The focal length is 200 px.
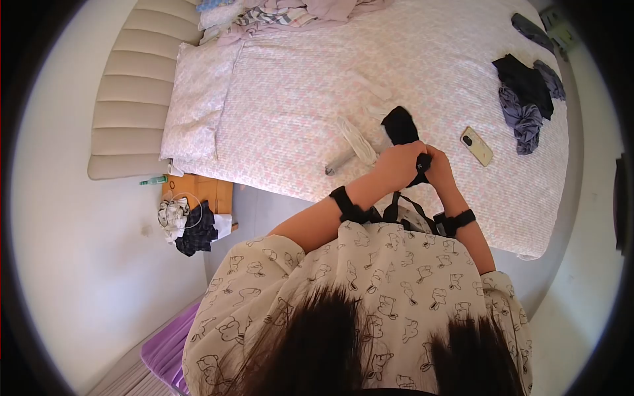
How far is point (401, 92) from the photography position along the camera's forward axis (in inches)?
24.68

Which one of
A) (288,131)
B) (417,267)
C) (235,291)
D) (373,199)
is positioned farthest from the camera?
(288,131)

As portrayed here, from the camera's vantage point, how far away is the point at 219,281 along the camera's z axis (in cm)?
22.1

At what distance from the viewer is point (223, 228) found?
1.31 m

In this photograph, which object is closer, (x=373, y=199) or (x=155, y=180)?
(x=373, y=199)

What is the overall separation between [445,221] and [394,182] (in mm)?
160

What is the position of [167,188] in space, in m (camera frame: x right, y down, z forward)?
(-1.045, -0.113, 1.094)

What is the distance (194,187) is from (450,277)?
4.030 feet

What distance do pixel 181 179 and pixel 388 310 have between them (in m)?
1.29

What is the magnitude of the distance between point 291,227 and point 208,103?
0.87 metres

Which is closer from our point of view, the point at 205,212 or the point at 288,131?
the point at 288,131

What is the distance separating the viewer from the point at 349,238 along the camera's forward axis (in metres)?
0.25

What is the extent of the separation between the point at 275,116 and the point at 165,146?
0.65 m

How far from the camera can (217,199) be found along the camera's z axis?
125.7 cm

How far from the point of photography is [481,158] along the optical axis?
59.2 centimetres

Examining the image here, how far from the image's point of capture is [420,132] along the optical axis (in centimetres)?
64.7

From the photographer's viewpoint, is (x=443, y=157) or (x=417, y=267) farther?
(x=443, y=157)

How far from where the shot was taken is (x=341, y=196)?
1.017 feet

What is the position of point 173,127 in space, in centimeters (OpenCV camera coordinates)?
(-77.0, -40.5, 79.5)

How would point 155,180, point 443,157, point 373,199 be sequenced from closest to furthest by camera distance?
point 373,199
point 443,157
point 155,180

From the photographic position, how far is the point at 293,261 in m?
0.27

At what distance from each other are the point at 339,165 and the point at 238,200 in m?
1.05

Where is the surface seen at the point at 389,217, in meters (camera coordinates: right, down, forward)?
(0.127, 0.023, 0.359)
